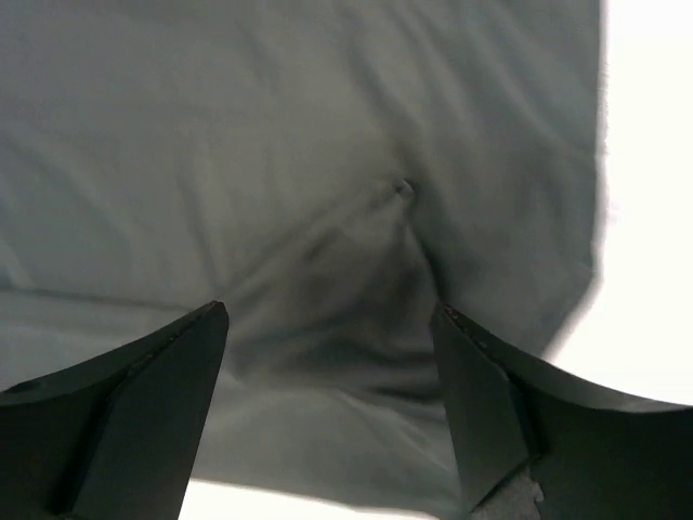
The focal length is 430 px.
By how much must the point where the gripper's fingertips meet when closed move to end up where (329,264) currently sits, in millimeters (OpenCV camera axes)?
(-3, -17, 79)

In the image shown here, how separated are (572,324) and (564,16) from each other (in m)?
0.14

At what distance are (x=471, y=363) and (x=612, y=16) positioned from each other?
170 mm

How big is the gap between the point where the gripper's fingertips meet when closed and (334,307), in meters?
0.09

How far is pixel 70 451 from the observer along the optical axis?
66mm

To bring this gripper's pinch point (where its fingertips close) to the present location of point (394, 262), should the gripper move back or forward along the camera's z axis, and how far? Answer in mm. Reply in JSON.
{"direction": "forward", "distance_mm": 74}

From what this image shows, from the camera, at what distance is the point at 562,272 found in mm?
213

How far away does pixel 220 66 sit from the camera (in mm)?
205

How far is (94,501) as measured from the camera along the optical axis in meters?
0.07

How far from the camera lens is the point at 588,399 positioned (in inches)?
2.77

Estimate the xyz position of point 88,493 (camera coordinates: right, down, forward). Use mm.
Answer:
(-44, 39, 72)

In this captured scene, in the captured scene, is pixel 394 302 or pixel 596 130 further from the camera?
pixel 394 302

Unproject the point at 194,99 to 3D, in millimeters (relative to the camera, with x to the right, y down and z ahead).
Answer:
(-76, -84, 211)

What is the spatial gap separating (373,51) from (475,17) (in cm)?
4.7

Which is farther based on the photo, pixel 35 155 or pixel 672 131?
pixel 35 155

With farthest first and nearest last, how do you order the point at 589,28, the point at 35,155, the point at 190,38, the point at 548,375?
1. the point at 35,155
2. the point at 190,38
3. the point at 589,28
4. the point at 548,375

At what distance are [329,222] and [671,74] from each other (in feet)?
0.54

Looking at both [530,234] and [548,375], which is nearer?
[548,375]

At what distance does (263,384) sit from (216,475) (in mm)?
84

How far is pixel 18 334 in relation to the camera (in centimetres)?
27.1

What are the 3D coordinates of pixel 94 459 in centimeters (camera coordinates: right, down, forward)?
(-4.3, 3.3, 7.2)

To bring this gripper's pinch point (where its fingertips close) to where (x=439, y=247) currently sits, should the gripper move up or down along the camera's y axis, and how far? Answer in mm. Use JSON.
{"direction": "up", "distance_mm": 26}

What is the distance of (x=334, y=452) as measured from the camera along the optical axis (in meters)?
0.27

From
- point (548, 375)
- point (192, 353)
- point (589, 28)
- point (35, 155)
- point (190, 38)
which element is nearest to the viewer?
point (548, 375)

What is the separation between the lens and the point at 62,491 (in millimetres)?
68

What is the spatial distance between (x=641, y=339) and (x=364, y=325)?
0.474ft

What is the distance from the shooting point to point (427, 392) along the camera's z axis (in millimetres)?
243
